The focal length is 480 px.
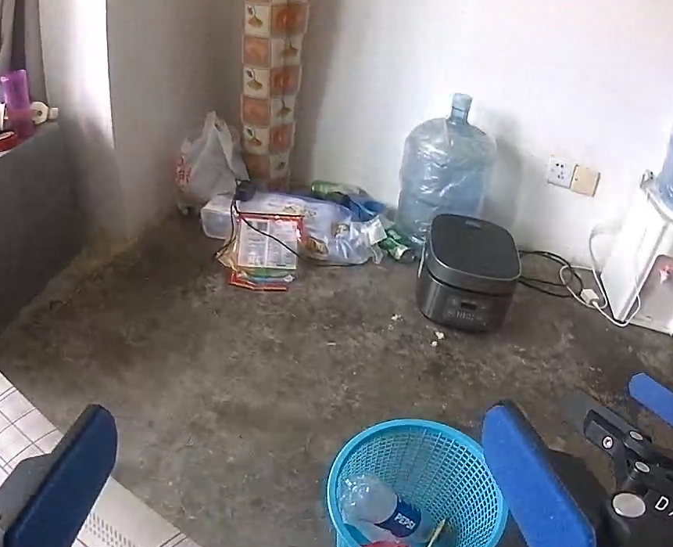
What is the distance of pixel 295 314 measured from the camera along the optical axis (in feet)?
3.907

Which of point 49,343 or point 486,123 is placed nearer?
point 49,343

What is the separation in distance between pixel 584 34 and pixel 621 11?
149mm

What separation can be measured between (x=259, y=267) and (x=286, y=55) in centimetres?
64.4

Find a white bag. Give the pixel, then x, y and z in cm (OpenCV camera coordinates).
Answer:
[205,161], at (-39.6, -34.1, 139.5)

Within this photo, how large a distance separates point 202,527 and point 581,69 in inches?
59.17

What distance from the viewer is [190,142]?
1378 millimetres

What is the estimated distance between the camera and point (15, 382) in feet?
2.888

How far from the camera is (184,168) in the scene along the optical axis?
1.393 metres

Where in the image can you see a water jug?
(444,171)

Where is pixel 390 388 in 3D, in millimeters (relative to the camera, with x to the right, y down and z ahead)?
(120, 250, 1028)

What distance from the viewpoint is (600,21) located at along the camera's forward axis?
1108mm

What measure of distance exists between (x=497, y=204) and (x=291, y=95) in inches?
30.04

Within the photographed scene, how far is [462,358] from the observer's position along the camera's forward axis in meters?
1.128

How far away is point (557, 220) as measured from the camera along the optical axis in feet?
4.896

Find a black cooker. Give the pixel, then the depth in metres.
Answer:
(470, 269), 1.089 metres

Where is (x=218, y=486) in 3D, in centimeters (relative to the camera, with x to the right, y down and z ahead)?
(-20.8, 38.4, 78.8)

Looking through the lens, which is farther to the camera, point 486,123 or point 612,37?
point 486,123

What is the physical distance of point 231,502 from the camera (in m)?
0.764

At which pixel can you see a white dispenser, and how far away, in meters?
(662, 278), 1.194 meters
